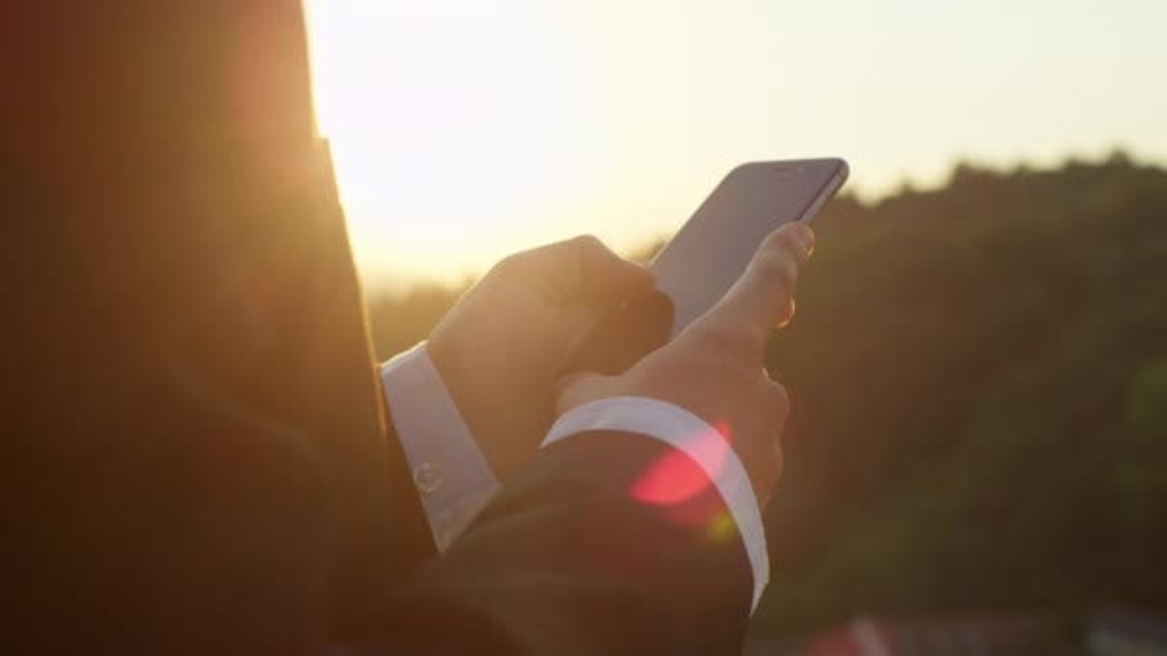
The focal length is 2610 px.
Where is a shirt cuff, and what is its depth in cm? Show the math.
Position in the image: (693, 447)
Opposite edges: (601, 399), (768, 557)
Size in pixels = sqrt((768 - 601)^2 + (557 - 399)^2) = 230 px
Actual size: about 8.5 cm
Depth = focal length * actual size / size in pixels = 2610 * 8.5 / 230 = 96.5 cm
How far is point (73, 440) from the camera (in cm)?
86.1
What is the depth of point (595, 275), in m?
1.321
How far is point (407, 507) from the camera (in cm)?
121.7
